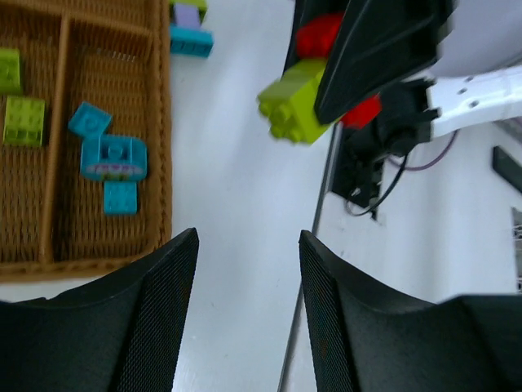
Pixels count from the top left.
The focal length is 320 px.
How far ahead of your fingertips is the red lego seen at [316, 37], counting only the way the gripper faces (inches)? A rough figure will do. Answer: About 4 inches along the axis.
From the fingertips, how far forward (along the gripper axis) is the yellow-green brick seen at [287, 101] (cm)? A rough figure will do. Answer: About 7 centimetres, forward only.
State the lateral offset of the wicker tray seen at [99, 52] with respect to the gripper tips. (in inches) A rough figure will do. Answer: Should be 8 inches to the left.
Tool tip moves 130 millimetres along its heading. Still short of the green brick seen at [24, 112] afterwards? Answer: yes
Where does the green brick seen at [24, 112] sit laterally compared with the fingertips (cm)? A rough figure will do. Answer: 23 centimetres to the left.
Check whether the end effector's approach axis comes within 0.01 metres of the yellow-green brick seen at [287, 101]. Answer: no
